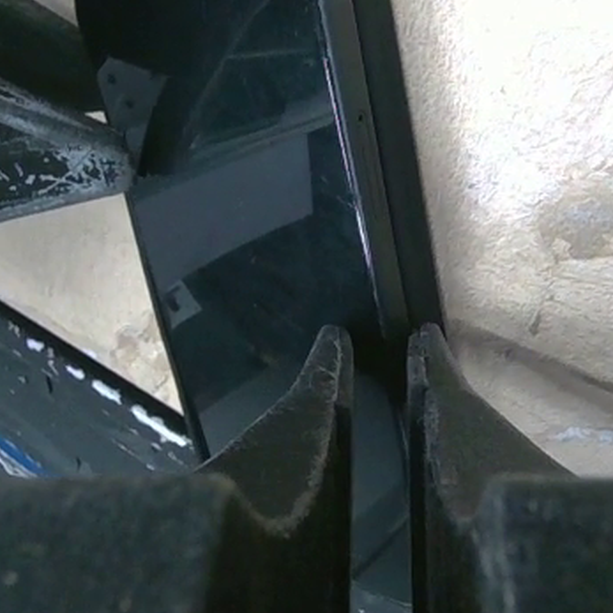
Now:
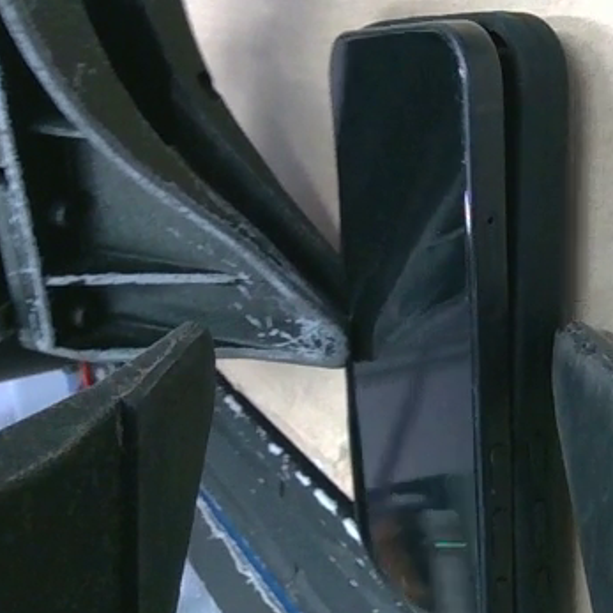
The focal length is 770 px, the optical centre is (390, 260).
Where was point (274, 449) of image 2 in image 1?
[34, 345]
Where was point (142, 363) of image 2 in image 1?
moved
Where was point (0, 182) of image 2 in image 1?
out of view
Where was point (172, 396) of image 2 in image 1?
on the gripper
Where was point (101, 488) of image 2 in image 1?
on the gripper
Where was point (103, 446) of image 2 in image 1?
on the gripper
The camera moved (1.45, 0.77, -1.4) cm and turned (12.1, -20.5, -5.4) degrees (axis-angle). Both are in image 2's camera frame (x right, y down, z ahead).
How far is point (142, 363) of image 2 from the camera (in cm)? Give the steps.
Match in image 1: it moved, so can't triangulate
Estimated depth ≈ 12.1 cm
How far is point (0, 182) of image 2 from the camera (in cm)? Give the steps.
Match in image 1: out of view, so can't triangulate
Estimated depth ≈ 18.6 cm
